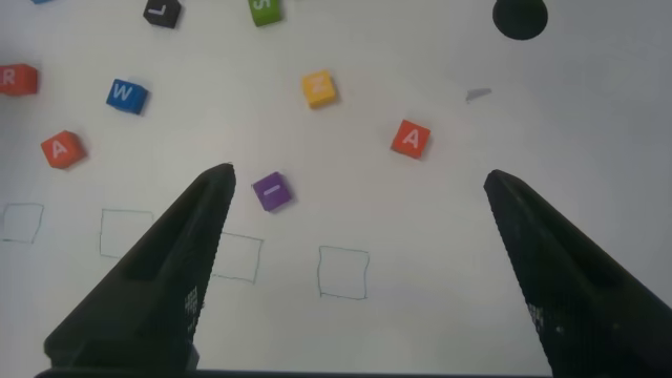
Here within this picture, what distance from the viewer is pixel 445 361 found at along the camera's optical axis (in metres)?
0.33

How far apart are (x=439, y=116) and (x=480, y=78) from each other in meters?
0.06

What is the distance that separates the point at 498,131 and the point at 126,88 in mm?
395

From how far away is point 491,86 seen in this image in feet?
1.19

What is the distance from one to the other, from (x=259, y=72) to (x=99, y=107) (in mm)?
183

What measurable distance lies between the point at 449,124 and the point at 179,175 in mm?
292

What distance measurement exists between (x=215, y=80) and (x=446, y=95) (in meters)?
0.25

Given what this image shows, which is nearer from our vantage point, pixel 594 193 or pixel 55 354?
pixel 55 354

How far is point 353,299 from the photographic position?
33.9 cm

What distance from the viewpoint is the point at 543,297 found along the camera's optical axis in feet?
0.29

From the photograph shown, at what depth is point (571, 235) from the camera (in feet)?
0.29

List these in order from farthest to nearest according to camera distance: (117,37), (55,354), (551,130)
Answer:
(117,37)
(551,130)
(55,354)

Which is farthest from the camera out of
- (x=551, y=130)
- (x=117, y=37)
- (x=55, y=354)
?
(x=117, y=37)

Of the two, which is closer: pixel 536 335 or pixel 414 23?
pixel 536 335

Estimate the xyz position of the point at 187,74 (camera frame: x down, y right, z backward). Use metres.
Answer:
(-0.131, -0.161, -0.375)

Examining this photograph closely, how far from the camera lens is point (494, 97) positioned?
1.181ft

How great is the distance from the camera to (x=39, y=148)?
0.37m

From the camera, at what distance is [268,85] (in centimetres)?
37.0

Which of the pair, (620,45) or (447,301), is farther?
(620,45)

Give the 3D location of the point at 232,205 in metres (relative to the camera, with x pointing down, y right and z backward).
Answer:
(0.013, -0.105, -0.355)

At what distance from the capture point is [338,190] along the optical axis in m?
0.35

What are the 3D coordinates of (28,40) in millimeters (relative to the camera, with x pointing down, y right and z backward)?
(-176, -351, -390)

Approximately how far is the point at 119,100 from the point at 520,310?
0.46 metres
